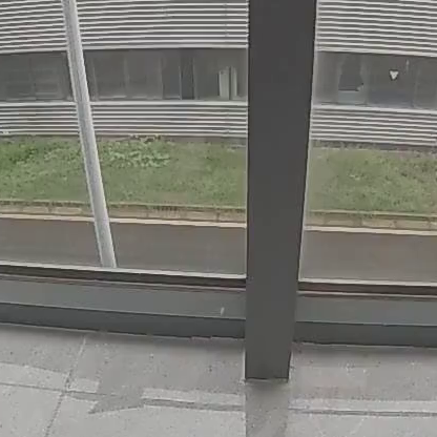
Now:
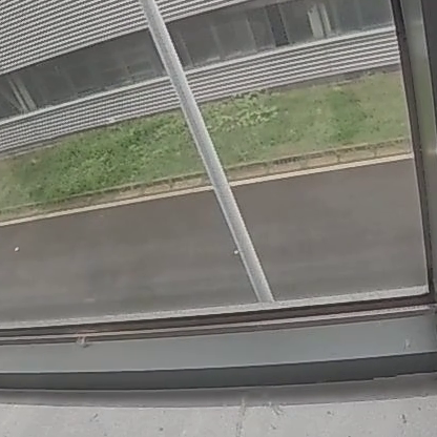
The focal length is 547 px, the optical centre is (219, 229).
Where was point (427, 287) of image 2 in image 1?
[244, 274]
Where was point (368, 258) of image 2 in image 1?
[202, 240]
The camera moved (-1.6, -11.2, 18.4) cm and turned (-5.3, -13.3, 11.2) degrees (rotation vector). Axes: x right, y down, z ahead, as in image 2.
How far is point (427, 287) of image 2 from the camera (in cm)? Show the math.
Match in image 1: (244, 274)
Lens distortion: too large to triangulate
Estimated depth ≈ 66.9 cm
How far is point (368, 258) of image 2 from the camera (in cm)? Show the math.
Match in image 1: (202, 240)
Lens distortion: small
Corrected for the turn = (202, 240) rotated by (5.3, 13.3, -11.2) degrees = (327, 180)
Shift in y = 180 − 258 = -78 px
Pixels from centre = 180 − 229 = -49 px
Depth = (focal length × move down − pixels from centre × move ahead) / shift = (547 × (-11.2) − (-49) × 18.4) / (-78) = (-6126.4 − (-901.6)) / (-78) = -5224.8 / (-78) = 67.0 cm
